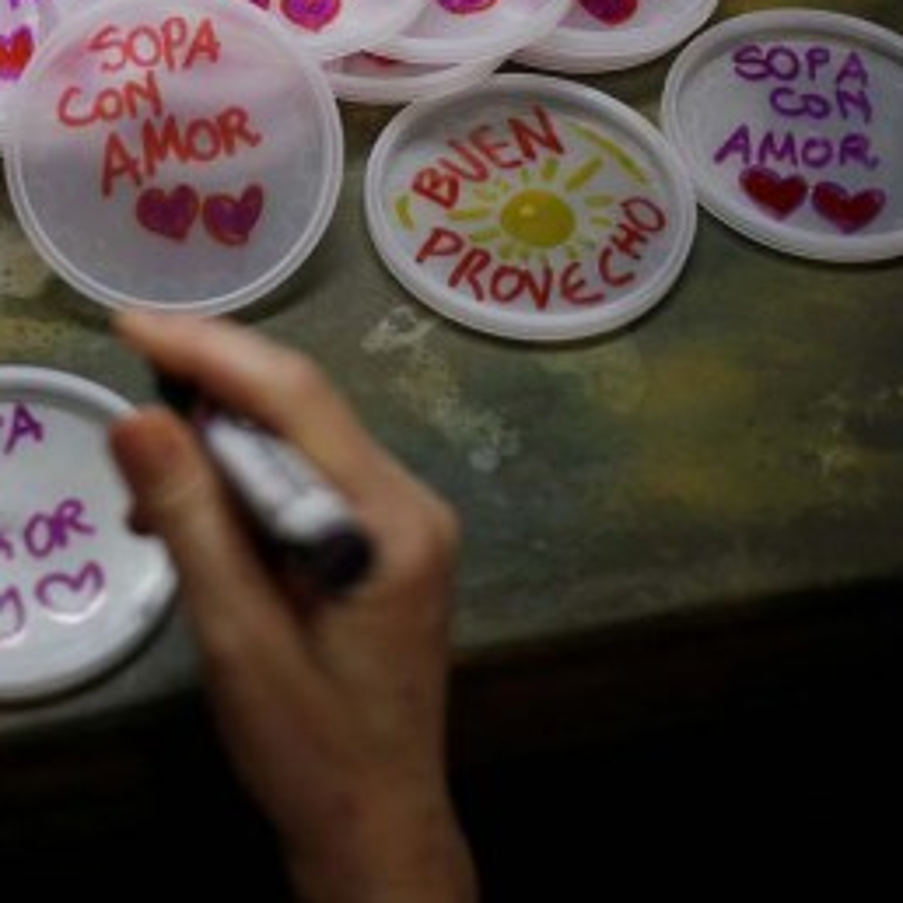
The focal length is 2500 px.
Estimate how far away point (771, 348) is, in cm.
88.3
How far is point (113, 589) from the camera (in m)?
0.818
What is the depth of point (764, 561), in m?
0.825
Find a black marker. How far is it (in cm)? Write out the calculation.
Position in the image: (278, 491)
Edge pixels: (162, 372), (362, 579)
Size in pixels = sqrt((362 - 162)^2 + (579 - 372)^2) = 288 px
True size ≈ 8.2 cm
Distance from the camera = focal length * true size / size in pixels = 2500 * 8.2 / 288 = 71.2 cm
